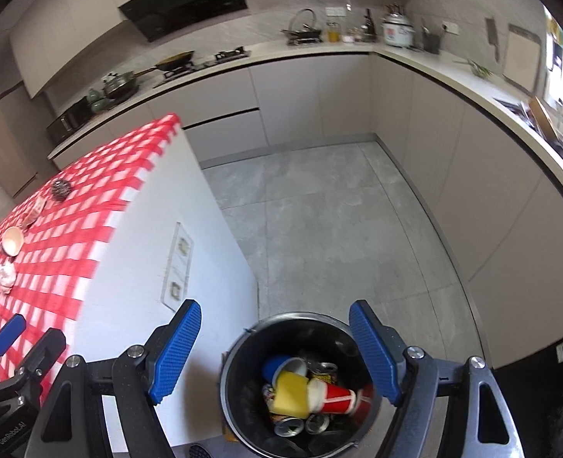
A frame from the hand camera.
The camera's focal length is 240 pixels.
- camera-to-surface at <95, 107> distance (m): 1.488
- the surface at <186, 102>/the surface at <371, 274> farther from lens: surface at <186, 102>
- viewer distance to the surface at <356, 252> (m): 1.157
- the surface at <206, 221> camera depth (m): 0.632
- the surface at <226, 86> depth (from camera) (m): 1.343
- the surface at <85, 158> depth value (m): 0.513
